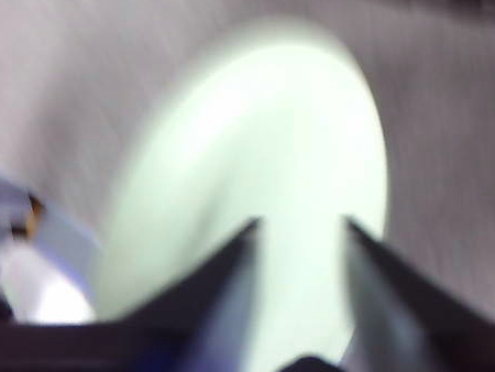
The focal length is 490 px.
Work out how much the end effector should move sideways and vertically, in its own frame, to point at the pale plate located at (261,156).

24 mm left, then 49 mm down

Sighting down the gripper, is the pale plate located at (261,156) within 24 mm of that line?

no

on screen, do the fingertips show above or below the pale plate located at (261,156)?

below

